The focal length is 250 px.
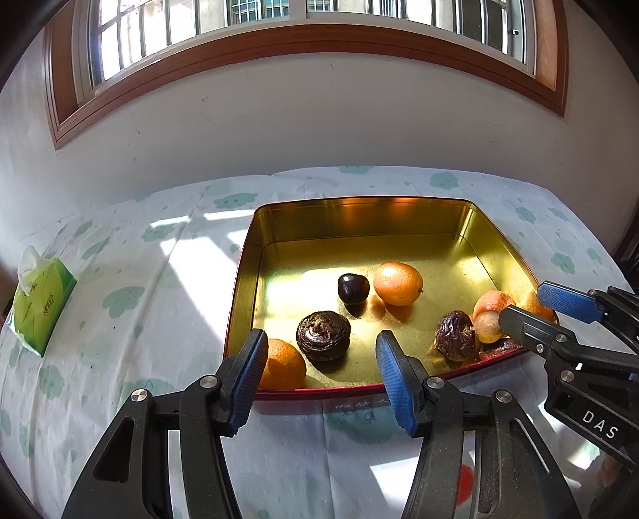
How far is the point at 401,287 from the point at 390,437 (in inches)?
4.30

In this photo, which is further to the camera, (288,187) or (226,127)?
(226,127)

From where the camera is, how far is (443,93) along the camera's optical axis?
0.390m

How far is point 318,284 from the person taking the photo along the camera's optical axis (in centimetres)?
22.0

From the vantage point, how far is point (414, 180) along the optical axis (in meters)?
0.365

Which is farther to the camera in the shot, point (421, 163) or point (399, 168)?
point (421, 163)

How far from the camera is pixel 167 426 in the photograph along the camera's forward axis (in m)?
0.061

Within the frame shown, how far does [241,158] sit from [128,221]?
11.05 inches

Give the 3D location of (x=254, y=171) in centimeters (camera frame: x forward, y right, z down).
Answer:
(51.4, -15.2, -22.4)

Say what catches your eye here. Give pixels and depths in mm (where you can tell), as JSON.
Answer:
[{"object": "brown round fruit", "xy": [489, 325], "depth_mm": 134}, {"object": "green tissue pack", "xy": [40, 304]}, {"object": "gold tin tray", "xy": [360, 224], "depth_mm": 253}, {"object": "dark wrinkled fruit", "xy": [324, 335], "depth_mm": 156}, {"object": "large orange", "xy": [282, 367], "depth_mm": 129}, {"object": "small dark fruit", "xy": [354, 288], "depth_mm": 191}]

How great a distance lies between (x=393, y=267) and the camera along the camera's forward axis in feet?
0.613

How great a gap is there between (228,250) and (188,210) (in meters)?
0.139

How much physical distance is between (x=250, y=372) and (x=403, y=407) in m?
0.060

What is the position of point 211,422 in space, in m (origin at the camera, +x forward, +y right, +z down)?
(0.057, -0.032, 0.046)

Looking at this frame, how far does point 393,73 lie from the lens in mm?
369

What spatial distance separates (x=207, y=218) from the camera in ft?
1.020

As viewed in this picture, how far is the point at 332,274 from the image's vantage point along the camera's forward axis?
0.227 meters

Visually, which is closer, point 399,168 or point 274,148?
point 399,168
